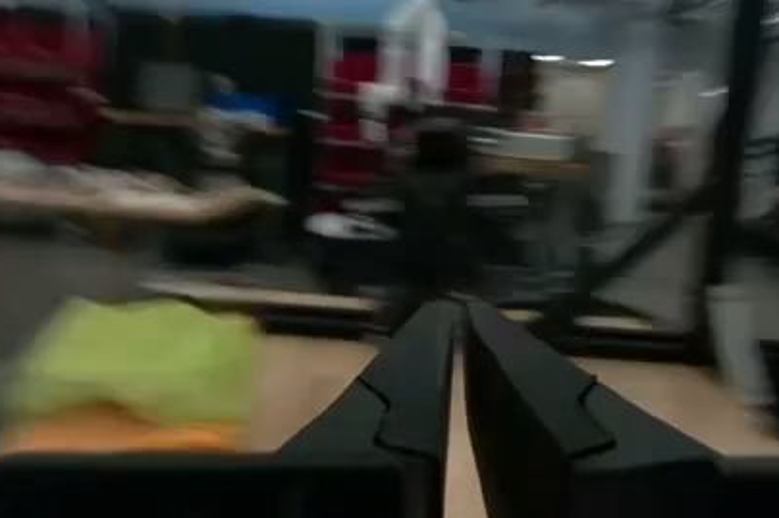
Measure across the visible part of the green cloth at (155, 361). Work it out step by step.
Actual size ~ 16.2 cm
Edge pixels: (28, 355), (255, 367)
Apparent size = sqrt((255 - 28)**2 + (367 - 355)**2) = 227 px
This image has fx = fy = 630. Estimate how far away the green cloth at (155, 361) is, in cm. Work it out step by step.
Depth = focal length * actual size / apparent size = 630 * 16.2 / 227 = 45.0 cm
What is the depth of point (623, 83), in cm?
449.5
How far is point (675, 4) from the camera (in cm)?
442.0
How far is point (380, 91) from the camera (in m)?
2.321
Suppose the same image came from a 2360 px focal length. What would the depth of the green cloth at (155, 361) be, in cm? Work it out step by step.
Depth = focal length * actual size / apparent size = 2360 * 16.2 / 227 = 168.4 cm
